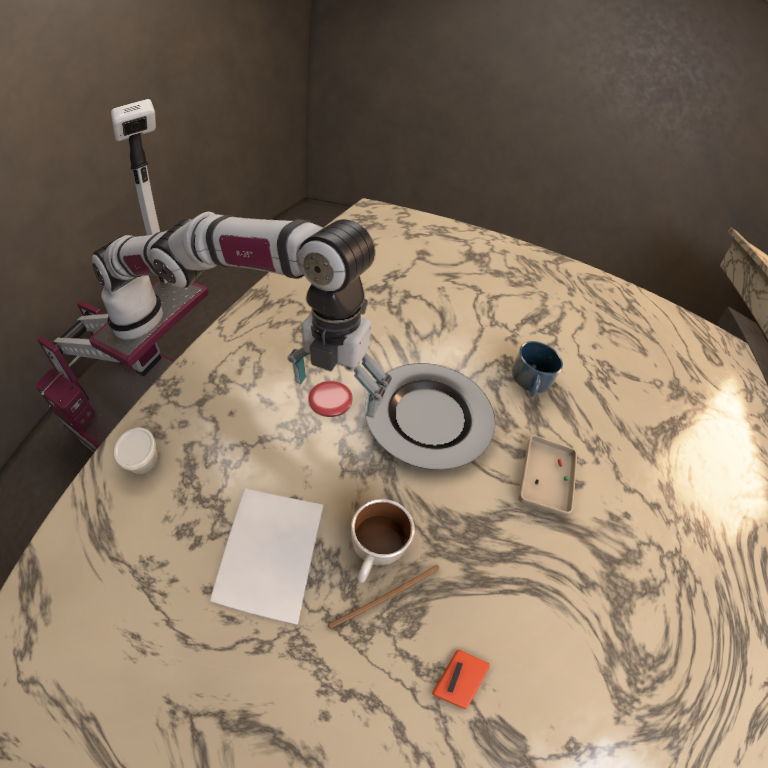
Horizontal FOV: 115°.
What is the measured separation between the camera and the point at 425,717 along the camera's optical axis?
36.0 cm

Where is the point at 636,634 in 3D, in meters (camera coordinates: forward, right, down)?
(0.428, 0.410, 0.406)

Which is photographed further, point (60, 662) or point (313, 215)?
point (313, 215)

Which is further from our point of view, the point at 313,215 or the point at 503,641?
the point at 313,215

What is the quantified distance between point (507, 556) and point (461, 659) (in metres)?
0.177

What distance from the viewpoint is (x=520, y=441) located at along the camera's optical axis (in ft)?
2.216

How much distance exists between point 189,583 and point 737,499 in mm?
1130

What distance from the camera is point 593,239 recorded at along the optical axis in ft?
8.810

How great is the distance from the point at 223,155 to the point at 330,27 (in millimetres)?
1484

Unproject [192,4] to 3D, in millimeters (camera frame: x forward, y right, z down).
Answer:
(1182, -1085, -2149)

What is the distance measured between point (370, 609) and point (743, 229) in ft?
12.052

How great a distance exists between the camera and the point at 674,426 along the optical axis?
28.92 inches

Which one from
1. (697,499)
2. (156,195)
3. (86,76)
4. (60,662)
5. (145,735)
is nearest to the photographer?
(145,735)

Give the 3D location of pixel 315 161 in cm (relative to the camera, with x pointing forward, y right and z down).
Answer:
(309.6, -63.7, -206.9)

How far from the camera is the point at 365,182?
3103mm

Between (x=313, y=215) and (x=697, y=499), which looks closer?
(x=697, y=499)

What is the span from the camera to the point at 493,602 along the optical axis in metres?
0.476

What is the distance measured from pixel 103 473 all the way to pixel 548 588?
0.768 meters

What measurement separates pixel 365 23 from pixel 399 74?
545mm

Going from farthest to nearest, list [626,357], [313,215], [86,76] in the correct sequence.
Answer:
[313,215] > [86,76] > [626,357]

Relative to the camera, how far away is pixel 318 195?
3350mm

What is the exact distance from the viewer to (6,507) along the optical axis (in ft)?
3.690

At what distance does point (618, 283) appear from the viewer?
1.168 metres
